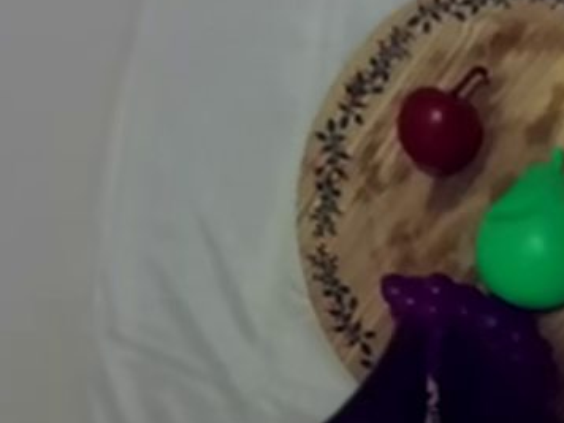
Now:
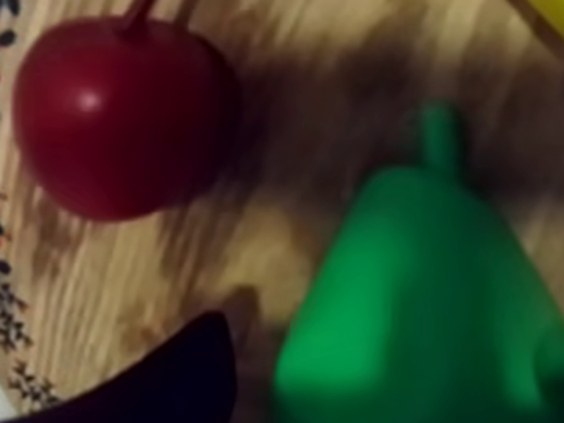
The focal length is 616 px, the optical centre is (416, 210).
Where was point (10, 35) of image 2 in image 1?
[380, 89]
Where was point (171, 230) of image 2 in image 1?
[436, 188]
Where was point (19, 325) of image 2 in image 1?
[332, 224]
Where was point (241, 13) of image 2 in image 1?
[488, 104]
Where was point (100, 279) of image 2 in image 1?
[392, 206]
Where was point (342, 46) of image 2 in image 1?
[527, 123]
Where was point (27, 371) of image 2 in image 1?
[325, 250]
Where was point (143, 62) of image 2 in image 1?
[460, 106]
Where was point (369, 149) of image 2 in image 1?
[529, 164]
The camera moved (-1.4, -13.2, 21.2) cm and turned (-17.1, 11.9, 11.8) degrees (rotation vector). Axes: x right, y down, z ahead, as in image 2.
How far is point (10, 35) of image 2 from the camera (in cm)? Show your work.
In image 1: (380, 89)
Lens distortion: too large to triangulate
Depth by eye: about 14.8 cm
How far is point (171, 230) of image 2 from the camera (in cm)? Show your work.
In image 1: (436, 188)
Lens distortion: too large to triangulate
Depth by eye: about 16.6 cm
